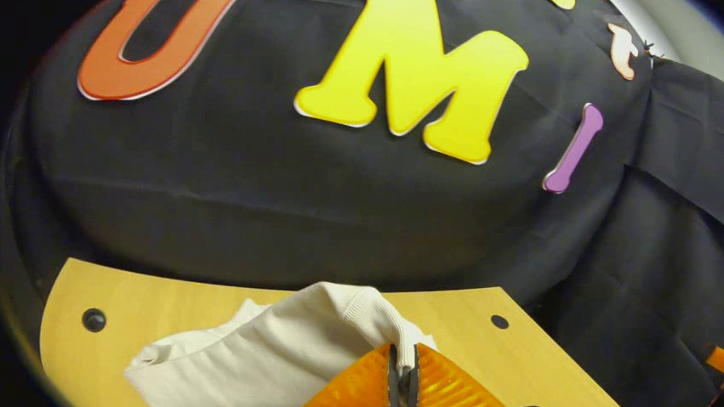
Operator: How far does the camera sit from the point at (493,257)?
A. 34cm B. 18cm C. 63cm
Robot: C. 63cm
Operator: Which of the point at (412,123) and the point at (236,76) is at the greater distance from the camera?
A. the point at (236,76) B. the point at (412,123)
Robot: B. the point at (412,123)
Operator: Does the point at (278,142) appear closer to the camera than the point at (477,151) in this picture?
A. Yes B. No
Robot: A. Yes
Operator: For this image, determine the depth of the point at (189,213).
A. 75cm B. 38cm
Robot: B. 38cm
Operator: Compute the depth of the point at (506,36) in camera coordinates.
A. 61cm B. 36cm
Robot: B. 36cm
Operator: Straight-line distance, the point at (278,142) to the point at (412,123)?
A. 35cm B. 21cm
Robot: B. 21cm
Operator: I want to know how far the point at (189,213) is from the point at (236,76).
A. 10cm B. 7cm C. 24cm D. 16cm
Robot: C. 24cm
